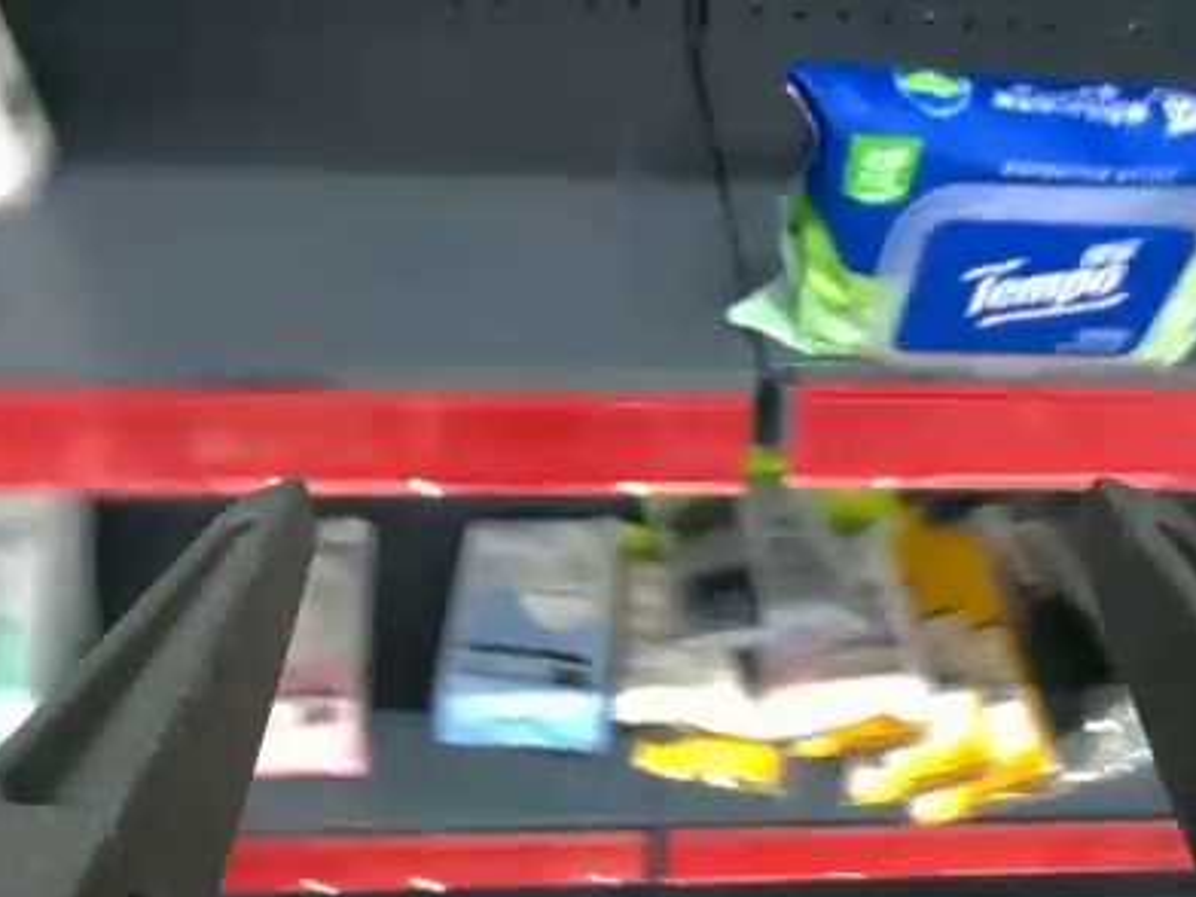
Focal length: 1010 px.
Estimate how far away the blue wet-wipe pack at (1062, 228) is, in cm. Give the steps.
Physical span ≈ 9.2 cm
Opposite edges: (1061, 354), (1064, 79)
Span in the image = √((1064 − 1061)² + (354 − 79)²) = 275 px
Distance from the camera = focal length × physical span / span in the image = 1010 × 9.2 / 275 = 33.8 cm
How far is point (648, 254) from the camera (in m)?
0.425
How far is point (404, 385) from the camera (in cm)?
36.7
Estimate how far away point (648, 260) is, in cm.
42.3
